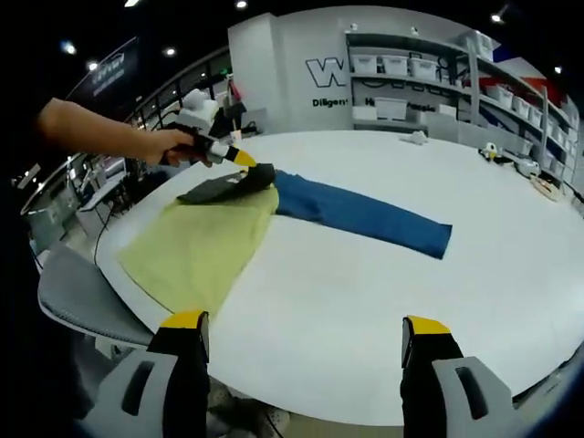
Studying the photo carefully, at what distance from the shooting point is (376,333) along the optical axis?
161mm

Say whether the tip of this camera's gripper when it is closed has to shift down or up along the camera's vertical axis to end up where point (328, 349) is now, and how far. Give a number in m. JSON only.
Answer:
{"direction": "down", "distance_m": 0.059}

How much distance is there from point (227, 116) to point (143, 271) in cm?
276.6

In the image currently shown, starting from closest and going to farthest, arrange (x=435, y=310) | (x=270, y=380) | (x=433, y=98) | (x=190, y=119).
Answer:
(x=270, y=380) < (x=435, y=310) < (x=190, y=119) < (x=433, y=98)

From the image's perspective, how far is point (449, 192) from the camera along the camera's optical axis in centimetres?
35.4

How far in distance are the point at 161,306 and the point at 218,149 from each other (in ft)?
0.87

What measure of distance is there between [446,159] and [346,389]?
0.78 meters

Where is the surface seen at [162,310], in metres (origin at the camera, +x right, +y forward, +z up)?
(-0.197, 0.201, -0.116)

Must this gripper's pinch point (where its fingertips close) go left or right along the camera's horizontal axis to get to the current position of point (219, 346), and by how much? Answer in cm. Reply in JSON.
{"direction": "left", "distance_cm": 10.0}

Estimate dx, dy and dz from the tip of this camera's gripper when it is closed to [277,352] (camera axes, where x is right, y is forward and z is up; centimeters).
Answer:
(-3.5, 3.1, -6.5)

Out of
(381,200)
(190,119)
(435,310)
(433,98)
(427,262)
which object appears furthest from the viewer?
(433,98)

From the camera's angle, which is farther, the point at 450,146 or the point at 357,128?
the point at 357,128

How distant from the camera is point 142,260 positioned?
0.946ft

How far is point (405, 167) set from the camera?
19.16 inches

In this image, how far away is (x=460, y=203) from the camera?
31.4 cm

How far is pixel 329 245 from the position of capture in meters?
0.27

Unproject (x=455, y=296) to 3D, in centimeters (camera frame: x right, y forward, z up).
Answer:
(18.5, 16.8, -8.2)

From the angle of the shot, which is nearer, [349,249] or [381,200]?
[349,249]

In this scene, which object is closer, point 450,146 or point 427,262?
point 427,262

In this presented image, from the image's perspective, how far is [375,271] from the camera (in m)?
0.22

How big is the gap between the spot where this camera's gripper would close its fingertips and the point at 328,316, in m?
0.07

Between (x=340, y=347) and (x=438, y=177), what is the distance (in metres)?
0.50

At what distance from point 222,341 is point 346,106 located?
9.227ft

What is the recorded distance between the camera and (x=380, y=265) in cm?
22.9

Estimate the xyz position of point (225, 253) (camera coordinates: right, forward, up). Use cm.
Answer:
(-11.9, 28.1, -3.9)

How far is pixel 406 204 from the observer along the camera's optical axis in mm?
331

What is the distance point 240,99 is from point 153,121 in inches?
141.96
